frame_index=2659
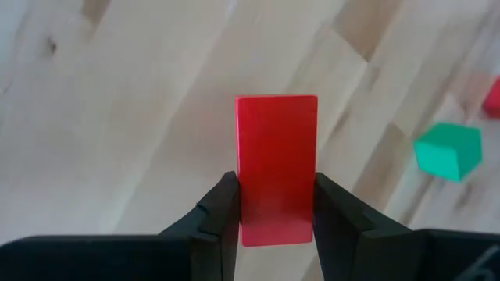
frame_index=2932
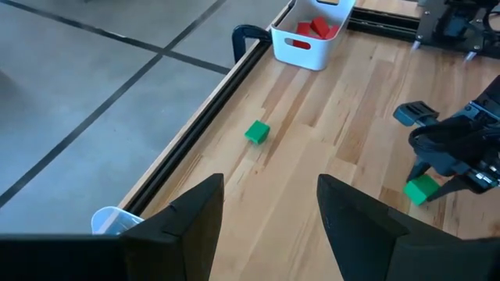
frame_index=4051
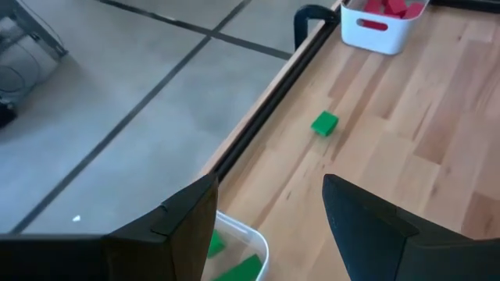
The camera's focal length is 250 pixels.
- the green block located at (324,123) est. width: 34 mm
